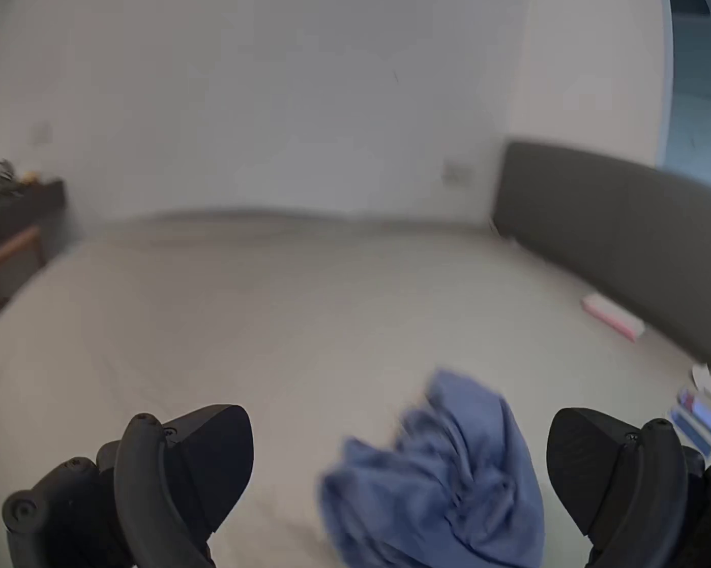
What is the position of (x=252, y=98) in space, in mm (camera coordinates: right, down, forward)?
(-452, -744, 989)

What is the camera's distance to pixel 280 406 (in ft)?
1.307

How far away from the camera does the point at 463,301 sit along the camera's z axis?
2.351 feet

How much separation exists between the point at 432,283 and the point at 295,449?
0.590 m

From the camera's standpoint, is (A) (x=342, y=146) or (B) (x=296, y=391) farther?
(A) (x=342, y=146)

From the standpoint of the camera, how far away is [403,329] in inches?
23.35

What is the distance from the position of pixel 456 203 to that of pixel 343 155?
0.649 meters

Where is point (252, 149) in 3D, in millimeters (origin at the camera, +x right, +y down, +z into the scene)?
(-451, -553, 1093)

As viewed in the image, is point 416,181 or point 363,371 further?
point 416,181

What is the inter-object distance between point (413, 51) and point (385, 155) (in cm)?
52.4

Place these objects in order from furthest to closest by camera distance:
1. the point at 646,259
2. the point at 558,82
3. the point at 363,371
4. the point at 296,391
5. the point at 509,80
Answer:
1. the point at 509,80
2. the point at 558,82
3. the point at 646,259
4. the point at 363,371
5. the point at 296,391

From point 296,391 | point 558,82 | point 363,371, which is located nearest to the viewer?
point 296,391

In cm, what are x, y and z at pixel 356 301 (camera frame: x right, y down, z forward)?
(0.3, 4.0, 67.8)

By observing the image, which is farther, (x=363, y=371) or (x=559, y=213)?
(x=559, y=213)

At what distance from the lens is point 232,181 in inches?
44.67

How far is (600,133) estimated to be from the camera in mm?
767

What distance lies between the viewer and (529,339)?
57.5 cm

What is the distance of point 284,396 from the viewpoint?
416mm

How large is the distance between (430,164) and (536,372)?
1117 millimetres

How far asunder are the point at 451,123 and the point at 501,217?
0.560 m

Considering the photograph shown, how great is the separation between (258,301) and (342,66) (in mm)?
1024

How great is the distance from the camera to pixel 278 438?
350mm

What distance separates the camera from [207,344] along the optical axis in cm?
49.7
